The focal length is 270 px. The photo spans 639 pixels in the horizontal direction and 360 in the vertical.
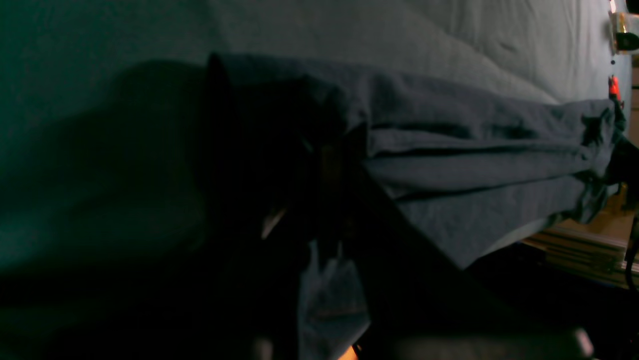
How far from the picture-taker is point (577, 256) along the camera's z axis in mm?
753

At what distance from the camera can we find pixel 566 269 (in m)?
0.78

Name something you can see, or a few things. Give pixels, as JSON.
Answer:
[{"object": "T-shirt", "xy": [475, 165]}]

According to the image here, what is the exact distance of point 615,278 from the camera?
0.69m

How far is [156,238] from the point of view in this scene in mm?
102
